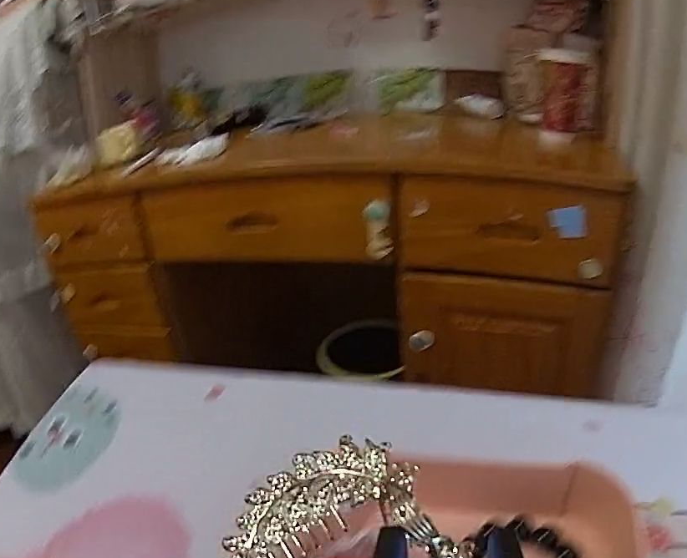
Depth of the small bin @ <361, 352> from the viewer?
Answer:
Roughly 119.6 centimetres.
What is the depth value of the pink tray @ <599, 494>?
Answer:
22.6 centimetres or so.
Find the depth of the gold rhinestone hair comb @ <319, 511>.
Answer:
Roughly 12.5 centimetres.
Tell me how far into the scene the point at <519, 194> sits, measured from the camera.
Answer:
70.0 centimetres.
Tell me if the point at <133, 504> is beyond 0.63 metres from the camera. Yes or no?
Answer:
No.
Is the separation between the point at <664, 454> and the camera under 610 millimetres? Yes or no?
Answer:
Yes.
